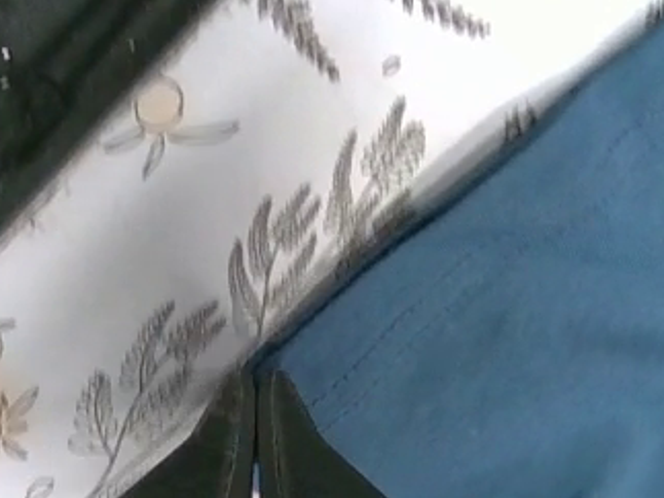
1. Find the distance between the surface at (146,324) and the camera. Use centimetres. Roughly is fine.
14 cm.
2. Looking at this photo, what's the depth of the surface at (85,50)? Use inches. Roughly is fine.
5 in.
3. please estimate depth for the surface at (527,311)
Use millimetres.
162 mm.
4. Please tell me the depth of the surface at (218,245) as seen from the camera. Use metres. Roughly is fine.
0.14 m.
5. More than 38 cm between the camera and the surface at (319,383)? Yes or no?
No.
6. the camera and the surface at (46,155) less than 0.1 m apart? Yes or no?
No.
